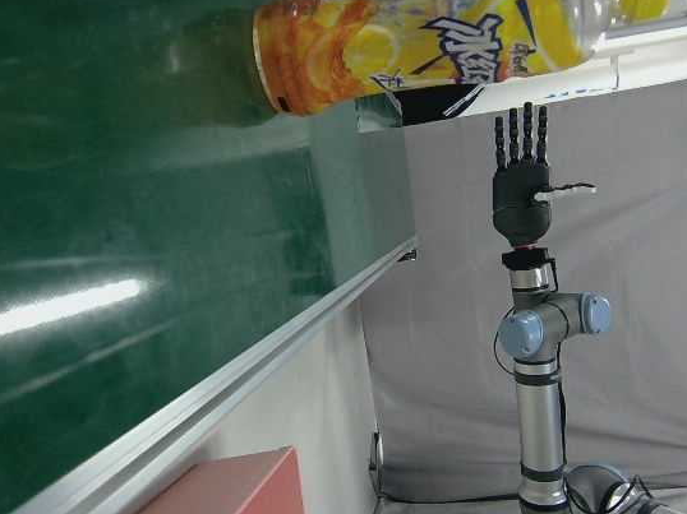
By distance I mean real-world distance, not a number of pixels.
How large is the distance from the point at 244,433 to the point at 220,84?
55.7cm

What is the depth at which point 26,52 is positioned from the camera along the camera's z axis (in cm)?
14.9

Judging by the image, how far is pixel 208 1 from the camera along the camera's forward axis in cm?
27.3

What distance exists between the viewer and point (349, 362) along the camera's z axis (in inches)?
52.91

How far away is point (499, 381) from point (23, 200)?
1476mm

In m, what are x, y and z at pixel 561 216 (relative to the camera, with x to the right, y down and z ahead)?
(0.535, -0.100, 1.430)

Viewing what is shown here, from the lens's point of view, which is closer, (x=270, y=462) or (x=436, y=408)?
(x=270, y=462)

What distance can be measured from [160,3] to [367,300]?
1.339m

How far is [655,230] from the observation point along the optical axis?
1388 millimetres

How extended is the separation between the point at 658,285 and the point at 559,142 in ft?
1.381

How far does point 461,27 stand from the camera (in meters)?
0.309

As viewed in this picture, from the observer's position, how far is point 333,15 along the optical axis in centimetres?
32.6

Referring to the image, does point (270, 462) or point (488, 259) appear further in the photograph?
point (488, 259)

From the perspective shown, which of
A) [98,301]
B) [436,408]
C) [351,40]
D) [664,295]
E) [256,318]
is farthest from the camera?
[436,408]

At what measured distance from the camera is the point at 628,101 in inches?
53.96

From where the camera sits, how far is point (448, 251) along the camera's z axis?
148.6 cm

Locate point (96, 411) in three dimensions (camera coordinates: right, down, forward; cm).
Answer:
(-6.5, 4.1, 15.7)

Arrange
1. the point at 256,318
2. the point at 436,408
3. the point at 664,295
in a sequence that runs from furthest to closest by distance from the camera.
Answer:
the point at 436,408
the point at 664,295
the point at 256,318

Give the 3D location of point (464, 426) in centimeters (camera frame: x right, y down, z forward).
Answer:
(31.7, 44.6, 152.7)

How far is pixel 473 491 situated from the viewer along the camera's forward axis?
1.509 meters

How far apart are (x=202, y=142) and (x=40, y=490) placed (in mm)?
149

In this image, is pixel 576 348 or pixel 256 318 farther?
pixel 576 348

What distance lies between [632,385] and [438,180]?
70.4cm
